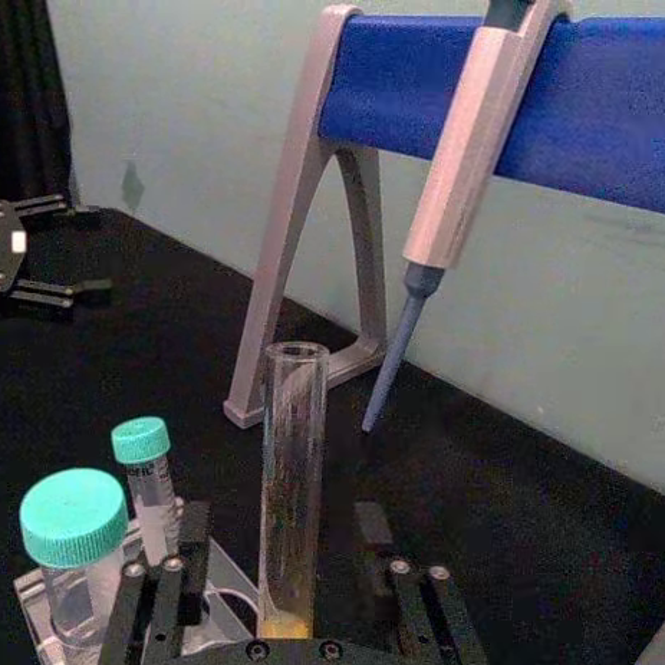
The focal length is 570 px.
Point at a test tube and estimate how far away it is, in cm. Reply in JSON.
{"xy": [296, 365], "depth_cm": 15.3}
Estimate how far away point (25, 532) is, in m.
0.178
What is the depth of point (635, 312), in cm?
34.9
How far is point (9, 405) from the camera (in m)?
0.444
